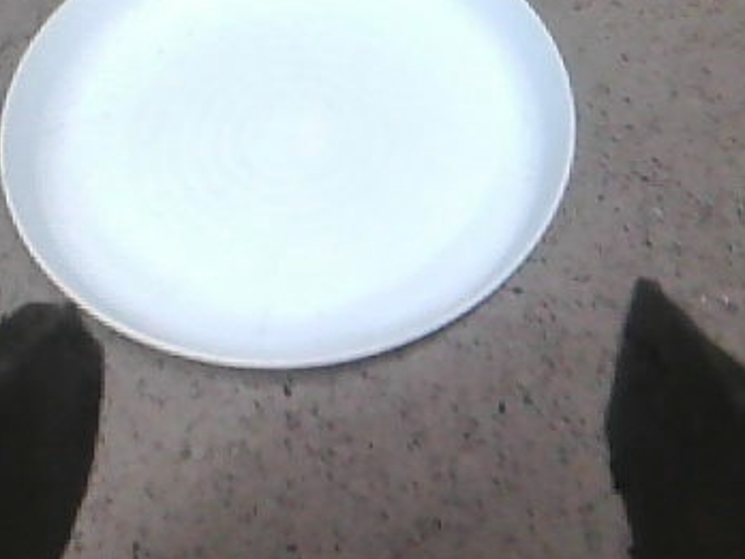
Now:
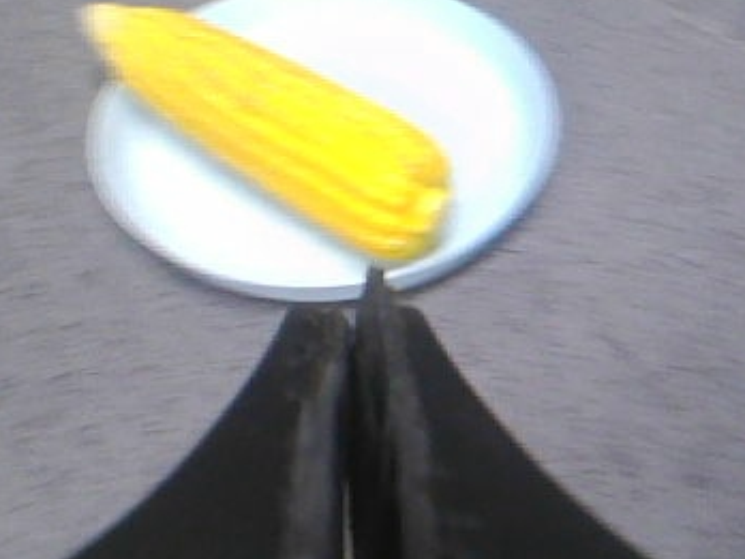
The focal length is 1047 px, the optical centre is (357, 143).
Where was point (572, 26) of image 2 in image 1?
out of view
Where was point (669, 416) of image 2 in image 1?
hidden
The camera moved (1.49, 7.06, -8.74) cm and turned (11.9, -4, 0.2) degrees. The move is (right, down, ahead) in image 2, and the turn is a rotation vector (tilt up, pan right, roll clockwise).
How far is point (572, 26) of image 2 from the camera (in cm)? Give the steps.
In image 1: out of view, so can't triangulate
Estimated depth: about 48.5 cm
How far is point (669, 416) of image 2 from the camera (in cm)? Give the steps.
In image 1: hidden, so can't triangulate
Estimated depth: about 33.4 cm
